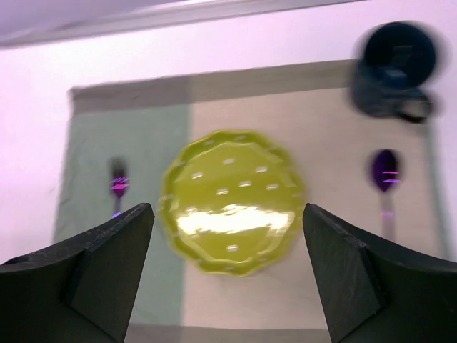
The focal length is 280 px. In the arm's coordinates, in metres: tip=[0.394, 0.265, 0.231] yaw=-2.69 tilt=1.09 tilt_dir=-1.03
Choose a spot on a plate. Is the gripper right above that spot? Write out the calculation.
Plate: at (232, 200)
Spot straight below the gripper: (258, 224)
Gap right in the picture ≈ -0.034 m
Gap up in the picture ≈ 0.032 m
Picture right, in the arm's axes = (cos(yaw), sin(yaw)) = (cos(-2.69), sin(-2.69)) = (-0.900, -0.436)
Picture up, in the arm's axes = (-sin(yaw), cos(yaw)) = (0.436, -0.900)
Move = gap right × picture right + gap up × picture up = -0.034 × (-0.900, -0.436) + 0.032 × (0.436, -0.900) = (0.045, -0.014) m
Goal = tip + move = (0.394, 0.265) + (0.045, -0.014) = (0.439, 0.251) m
Distance to move = √(0.045² + (-0.014)²) = 0.047 m
Lined up (within 0.02 m)? 0.047 ≥ 0.02, so no
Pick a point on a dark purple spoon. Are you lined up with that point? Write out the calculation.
Dark purple spoon: at (386, 163)
Spot straight below the gripper: (258, 224)
Gap right in the picture ≈ 0.164 m
Gap up in the picture ≈ 0.074 m
Picture right, in the arm's axes = (cos(yaw), sin(yaw)) = (cos(-2.69), sin(-2.69)) = (-0.900, -0.436)
Picture up, in the arm's axes = (-sin(yaw), cos(yaw)) = (0.436, -0.900)
Move = gap right × picture right + gap up × picture up = 0.164 × (-0.900, -0.436) + 0.074 × (0.436, -0.900) = (-0.115, -0.138) m
Goal = tip + move = (0.394, 0.265) + (-0.115, -0.138) = (0.279, 0.127) m
Distance to move = √((-0.115)² + (-0.138)²) = 0.180 m
Lined up (within 0.02 m)? 0.180 ≥ 0.02, so no
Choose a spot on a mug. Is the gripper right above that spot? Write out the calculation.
Mug: at (397, 61)
Spot straight below the gripper: (258, 224)
Gap right in the picture ≈ 0.181 m
Gap up in the picture ≈ 0.198 m
Picture right, in the arm's axes = (cos(yaw), sin(yaw)) = (cos(-2.69), sin(-2.69)) = (-0.900, -0.436)
Picture up, in the arm's axes = (-sin(yaw), cos(yaw)) = (0.436, -0.900)
Move = gap right × picture right + gap up × picture up = 0.181 × (-0.900, -0.436) + 0.198 × (0.436, -0.900) = (-0.077, -0.257) m
Goal = tip + move = (0.394, 0.265) + (-0.077, -0.257) = (0.317, 0.008) m
Distance to move = √((-0.077)² + (-0.257)²) = 0.268 m
Lined up (within 0.02 m)? 0.268 ≥ 0.02, so no
